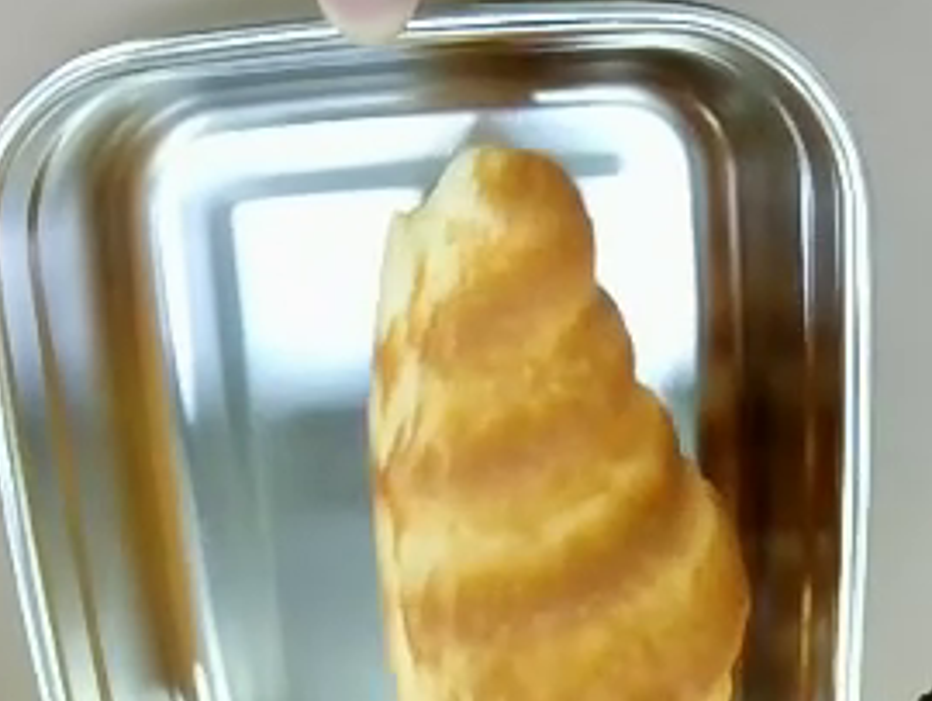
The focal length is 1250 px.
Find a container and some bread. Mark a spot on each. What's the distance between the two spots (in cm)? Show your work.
Container: pixel (188, 198), depth ≈ 22.0 cm
Bread: pixel (557, 554), depth ≈ 17.4 cm
Difference in the image plane ≈ 8.5 cm
Depth difference = 22.0 − 17.4 = 4.6 cm
Straight-line distance = √(difference in the image plane² + depth difference²) = √(8.5² + 4.6²) = 9.7 cm
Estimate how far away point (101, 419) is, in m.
0.207
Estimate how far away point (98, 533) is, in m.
0.206
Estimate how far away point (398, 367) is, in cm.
18.1
